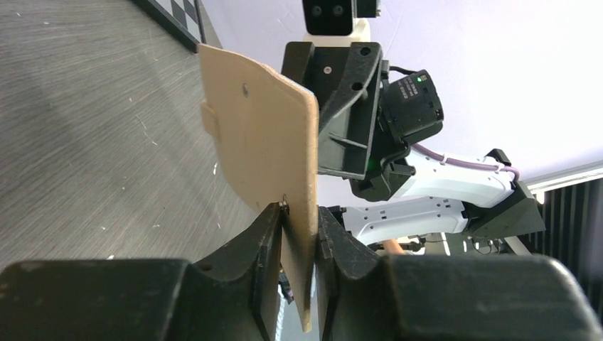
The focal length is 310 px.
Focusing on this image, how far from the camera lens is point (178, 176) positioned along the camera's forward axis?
0.370 metres

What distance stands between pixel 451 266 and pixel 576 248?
3.979 metres

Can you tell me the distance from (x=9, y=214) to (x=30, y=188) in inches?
0.85

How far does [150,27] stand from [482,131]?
28.97 inches

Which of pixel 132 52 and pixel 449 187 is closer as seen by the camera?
pixel 132 52

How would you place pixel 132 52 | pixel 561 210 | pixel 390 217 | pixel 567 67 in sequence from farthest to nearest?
pixel 561 210
pixel 567 67
pixel 390 217
pixel 132 52

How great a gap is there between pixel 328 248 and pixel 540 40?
2.639 feet

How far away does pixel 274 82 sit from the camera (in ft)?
0.388

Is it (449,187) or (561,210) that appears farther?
(561,210)

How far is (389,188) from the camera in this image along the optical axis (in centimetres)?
35.9

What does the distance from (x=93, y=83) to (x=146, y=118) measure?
2.64 inches

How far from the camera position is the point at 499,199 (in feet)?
1.429

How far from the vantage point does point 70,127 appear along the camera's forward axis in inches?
9.70

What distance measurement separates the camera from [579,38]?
641mm

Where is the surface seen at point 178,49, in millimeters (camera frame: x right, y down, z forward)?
(-185, -184, 461)

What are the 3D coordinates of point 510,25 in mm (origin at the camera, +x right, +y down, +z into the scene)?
(434, -304, 632)

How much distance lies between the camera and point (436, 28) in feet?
2.097

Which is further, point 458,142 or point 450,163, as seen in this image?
point 458,142

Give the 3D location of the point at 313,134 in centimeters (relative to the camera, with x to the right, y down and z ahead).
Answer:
(0.4, -1.3, 10.7)

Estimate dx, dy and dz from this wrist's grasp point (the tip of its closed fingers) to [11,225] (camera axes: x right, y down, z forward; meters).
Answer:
(-0.177, 0.015, 0.039)

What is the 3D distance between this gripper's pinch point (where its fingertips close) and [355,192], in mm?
228

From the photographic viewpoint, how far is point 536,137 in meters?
0.751

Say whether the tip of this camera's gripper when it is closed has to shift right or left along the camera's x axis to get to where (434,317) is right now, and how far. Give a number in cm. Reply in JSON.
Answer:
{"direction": "right", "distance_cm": 1.6}

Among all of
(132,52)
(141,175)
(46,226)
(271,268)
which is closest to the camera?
(271,268)

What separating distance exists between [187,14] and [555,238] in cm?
399.1

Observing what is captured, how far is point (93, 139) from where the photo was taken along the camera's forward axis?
265 mm

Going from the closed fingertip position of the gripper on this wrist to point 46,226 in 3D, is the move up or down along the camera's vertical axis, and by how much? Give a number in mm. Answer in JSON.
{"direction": "down", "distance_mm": 19}
